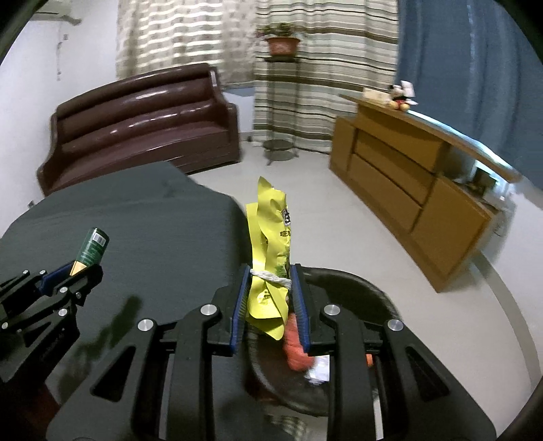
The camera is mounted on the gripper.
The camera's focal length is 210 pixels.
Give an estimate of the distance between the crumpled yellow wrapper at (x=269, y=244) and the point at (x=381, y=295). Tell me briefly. My estimate is 10.9 inches.
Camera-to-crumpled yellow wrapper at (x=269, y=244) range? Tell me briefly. The depth is 4.8 inches.
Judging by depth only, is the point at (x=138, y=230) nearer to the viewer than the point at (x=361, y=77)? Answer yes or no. yes
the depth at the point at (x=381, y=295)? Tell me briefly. About 11.7 inches.
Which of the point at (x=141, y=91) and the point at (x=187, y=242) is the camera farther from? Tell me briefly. The point at (x=141, y=91) is more distant.
